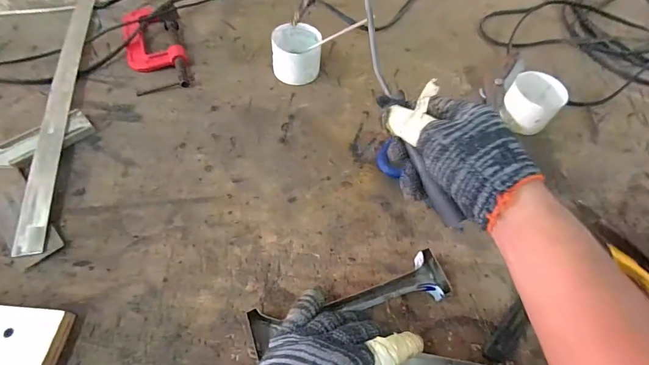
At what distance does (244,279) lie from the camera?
341 mm

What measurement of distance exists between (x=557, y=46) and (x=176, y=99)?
584mm

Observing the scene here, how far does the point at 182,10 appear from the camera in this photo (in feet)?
1.801

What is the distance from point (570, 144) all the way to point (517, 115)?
8.3 cm

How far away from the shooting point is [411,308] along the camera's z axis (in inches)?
13.31

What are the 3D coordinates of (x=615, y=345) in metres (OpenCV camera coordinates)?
(0.178, 0.100, 0.216)

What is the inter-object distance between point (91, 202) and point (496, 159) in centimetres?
38.4

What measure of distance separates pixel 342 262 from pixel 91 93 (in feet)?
1.239

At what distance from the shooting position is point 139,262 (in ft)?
1.125

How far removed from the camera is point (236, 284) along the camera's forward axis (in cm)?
33.8

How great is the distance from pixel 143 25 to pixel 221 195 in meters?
0.310

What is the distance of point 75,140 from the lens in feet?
1.316

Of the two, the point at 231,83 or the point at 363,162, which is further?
the point at 231,83

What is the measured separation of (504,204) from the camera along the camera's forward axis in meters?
0.247

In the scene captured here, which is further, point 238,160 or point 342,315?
point 238,160

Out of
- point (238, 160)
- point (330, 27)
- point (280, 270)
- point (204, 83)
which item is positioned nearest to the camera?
point (280, 270)

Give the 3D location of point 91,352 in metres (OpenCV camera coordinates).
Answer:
(-0.198, 0.144, 0.300)

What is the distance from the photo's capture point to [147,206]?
37.3 centimetres

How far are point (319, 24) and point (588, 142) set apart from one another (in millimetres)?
430

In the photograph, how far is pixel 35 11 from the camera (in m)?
0.535

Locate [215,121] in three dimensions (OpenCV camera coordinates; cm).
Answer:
(-13.6, -7.5, 43.9)

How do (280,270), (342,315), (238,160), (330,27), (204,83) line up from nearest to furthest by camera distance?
(342,315) → (280,270) → (238,160) → (204,83) → (330,27)

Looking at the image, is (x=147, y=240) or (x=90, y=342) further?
(x=147, y=240)
